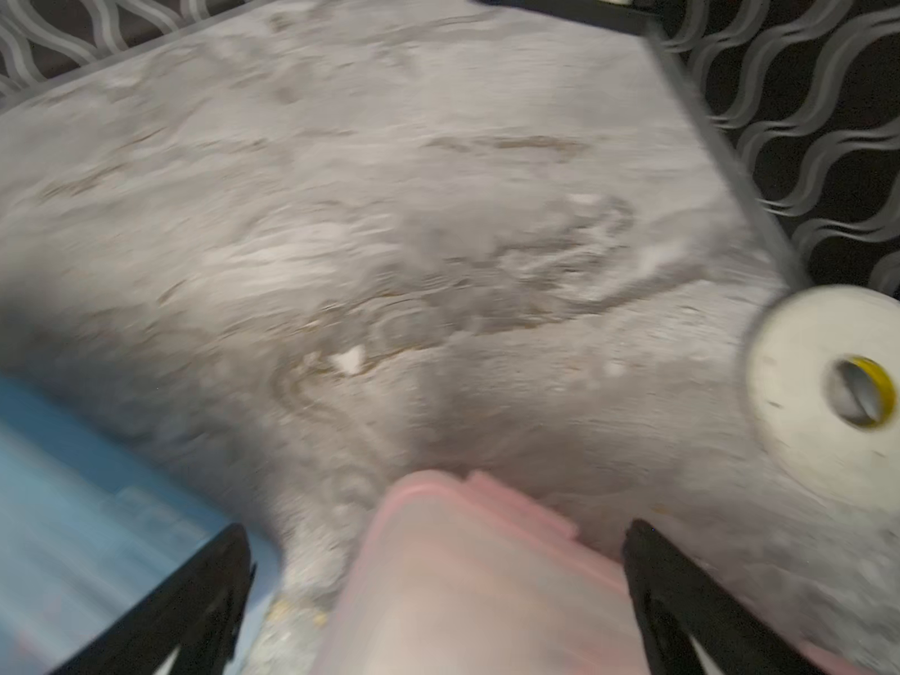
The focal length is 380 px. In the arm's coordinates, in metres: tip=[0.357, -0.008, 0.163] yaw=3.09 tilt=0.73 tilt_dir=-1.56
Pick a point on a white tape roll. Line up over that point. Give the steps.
White tape roll: at (858, 397)
Where the gripper would land: (456, 485)
Offset right in the picture: about 0.251 m
Offset up in the picture: about 0.052 m
Picture right, in the arm's axes = (cos(yaw), sin(yaw)) = (cos(3.09), sin(3.09)) = (-0.999, 0.052)
Picture up, in the arm's axes = (-sin(yaw), cos(yaw)) = (-0.052, -0.999)
Move = offset right * picture right + offset up * picture up = 0.251 * (-0.999, 0.052) + 0.052 * (-0.052, -0.999) = (-0.253, -0.039) m
Goal = tip + move = (0.357, -0.008) + (-0.253, -0.039) = (0.104, -0.047) m
Distance to move = sqrt((-0.253)^2 + (-0.039)^2) = 0.256 m
Already lined up (within 0.02 m)? 0.256 >= 0.02, so no
